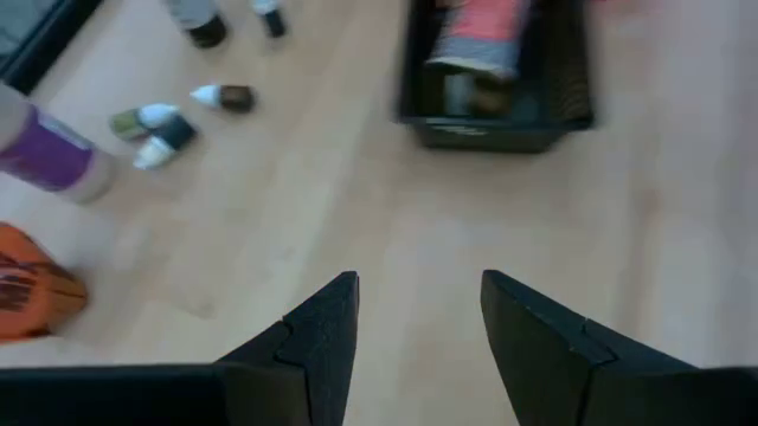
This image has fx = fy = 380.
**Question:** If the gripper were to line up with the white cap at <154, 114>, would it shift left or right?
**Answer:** Hmm, left.

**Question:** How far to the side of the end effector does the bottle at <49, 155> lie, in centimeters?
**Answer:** Estimate: 22.5 centimeters left.

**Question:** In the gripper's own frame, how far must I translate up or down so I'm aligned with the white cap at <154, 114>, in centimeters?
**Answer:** Move the gripper 3.0 centimeters up.

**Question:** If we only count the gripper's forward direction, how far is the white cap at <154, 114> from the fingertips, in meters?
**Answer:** Around 0.203 meters forward.

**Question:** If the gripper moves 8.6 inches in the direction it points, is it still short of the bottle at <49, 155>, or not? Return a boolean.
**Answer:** false

